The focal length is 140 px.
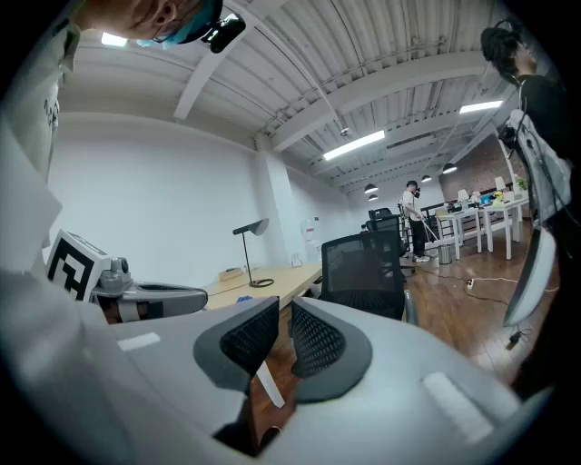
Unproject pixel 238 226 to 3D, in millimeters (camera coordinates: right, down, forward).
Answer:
(-669, -29, 1734)

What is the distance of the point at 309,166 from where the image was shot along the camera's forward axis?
378.5cm

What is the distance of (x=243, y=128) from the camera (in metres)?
1.969

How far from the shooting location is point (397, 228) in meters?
1.689

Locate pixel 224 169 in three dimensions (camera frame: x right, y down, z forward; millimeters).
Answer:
(-900, -828, 1720)

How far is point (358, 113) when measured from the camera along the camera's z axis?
2.011 m

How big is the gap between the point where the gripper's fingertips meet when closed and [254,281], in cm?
103.0

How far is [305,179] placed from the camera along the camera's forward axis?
11.754 feet

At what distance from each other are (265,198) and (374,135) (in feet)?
7.276

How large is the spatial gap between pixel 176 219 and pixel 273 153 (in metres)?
1.916

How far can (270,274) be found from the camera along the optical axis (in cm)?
123.6

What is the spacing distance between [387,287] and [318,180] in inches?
163.03

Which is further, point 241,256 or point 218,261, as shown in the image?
point 241,256

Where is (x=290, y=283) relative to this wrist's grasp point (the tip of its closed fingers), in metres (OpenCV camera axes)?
(0.012, 0.316, 0.774)

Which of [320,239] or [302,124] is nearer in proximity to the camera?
[302,124]

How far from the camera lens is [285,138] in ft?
6.716

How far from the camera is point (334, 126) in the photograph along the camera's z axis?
2347 millimetres

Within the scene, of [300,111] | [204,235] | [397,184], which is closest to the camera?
[204,235]

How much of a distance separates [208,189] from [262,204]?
0.877m

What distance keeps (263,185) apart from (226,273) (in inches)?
56.68

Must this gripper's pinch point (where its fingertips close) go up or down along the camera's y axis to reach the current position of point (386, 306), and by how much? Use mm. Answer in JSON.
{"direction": "down", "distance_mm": 366}

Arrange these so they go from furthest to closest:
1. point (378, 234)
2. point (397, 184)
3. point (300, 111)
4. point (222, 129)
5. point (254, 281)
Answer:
point (397, 184) → point (300, 111) → point (222, 129) → point (254, 281) → point (378, 234)

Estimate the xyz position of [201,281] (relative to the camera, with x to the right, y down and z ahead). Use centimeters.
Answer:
(-89.4, 53.6, 121.6)

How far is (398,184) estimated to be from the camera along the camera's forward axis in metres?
3.948

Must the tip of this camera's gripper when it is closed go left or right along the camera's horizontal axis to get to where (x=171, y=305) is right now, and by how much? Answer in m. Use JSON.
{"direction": "left", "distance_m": 0.125}

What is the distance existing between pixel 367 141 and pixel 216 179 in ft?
8.536

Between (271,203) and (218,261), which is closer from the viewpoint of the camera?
(218,261)
